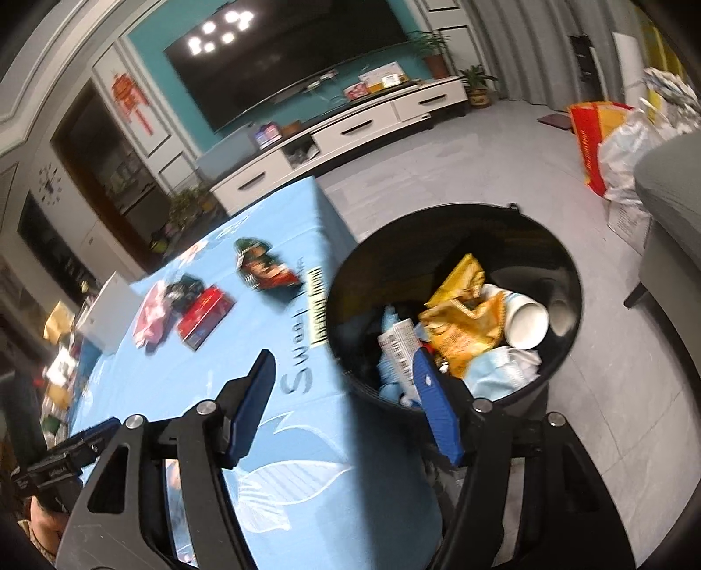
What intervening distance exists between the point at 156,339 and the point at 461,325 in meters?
0.460

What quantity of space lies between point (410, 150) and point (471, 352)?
5.265ft

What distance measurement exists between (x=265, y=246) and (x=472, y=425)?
32.5cm

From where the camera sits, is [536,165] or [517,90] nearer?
[536,165]

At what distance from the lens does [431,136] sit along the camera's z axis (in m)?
1.591

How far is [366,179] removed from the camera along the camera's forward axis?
4.913 ft

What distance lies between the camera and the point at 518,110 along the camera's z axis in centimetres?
143.0

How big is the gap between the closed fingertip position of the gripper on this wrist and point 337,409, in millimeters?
75

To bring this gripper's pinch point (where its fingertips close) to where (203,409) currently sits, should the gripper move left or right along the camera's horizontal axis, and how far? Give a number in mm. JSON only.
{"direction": "left", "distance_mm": 45}

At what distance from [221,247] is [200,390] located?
34.3 cm

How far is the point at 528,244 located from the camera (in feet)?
0.725

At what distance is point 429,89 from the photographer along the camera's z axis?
1.492m

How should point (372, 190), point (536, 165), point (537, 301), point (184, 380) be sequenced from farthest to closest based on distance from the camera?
point (372, 190) > point (536, 165) > point (184, 380) > point (537, 301)

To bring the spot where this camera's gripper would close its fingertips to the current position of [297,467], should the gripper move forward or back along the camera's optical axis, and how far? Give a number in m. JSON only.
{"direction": "forward", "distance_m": 0.030}

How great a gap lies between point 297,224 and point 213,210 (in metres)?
1.784

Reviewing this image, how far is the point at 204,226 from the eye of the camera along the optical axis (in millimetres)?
1692

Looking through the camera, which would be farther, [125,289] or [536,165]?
[536,165]

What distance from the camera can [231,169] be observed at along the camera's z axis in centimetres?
173.5

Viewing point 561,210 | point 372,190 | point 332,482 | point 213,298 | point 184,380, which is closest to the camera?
point 332,482

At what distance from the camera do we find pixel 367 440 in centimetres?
16.9

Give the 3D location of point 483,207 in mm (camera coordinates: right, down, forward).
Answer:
(140, -79, 244)

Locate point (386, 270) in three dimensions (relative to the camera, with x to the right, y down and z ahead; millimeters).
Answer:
(46, -16, 309)

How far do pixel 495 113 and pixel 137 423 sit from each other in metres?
2.334

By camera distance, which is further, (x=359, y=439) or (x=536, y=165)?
(x=536, y=165)

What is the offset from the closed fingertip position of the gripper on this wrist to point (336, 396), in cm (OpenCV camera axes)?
(-0.9, 4.6, 6.0)

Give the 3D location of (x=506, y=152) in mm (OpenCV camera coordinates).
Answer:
(829, -688, 1098)

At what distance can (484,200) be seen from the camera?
92.8cm
